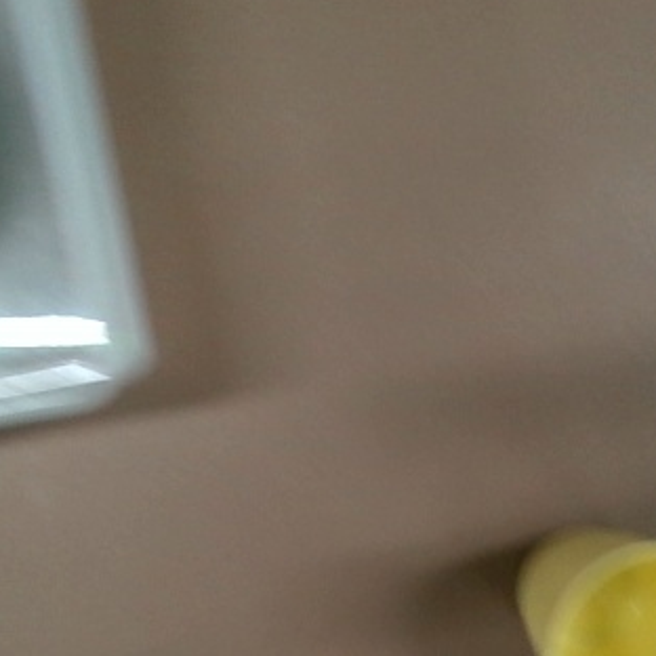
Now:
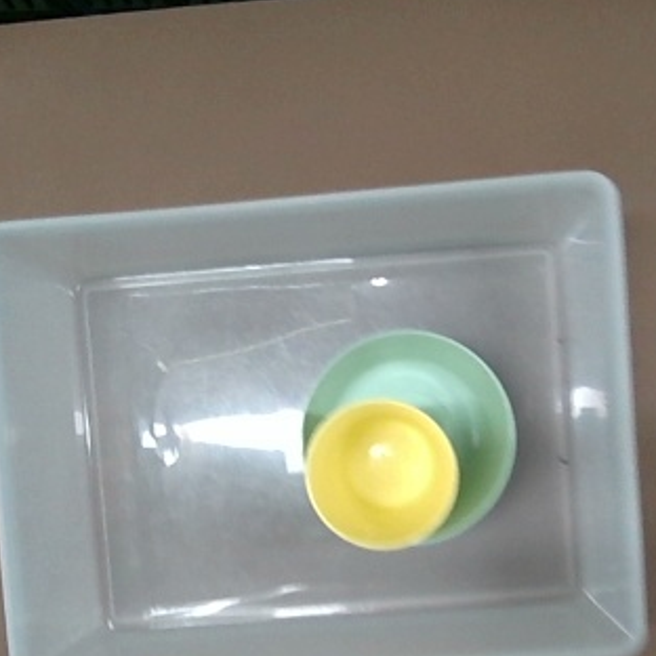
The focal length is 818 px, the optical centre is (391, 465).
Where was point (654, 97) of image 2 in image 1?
out of view
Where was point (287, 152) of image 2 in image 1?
out of view
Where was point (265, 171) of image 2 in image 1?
out of view
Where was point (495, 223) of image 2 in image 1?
out of view
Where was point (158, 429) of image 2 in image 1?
out of view
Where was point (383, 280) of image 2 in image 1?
out of view
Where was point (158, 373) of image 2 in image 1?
out of view
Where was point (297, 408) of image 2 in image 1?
out of view
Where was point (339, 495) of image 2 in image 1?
out of view
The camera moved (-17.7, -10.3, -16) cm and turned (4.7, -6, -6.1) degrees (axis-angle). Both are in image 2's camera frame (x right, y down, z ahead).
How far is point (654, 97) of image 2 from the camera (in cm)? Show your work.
Match in image 1: out of view, so can't triangulate
Depth ~ 49.3 cm
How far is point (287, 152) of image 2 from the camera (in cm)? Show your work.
Match in image 1: out of view, so can't triangulate
Depth ~ 49.9 cm
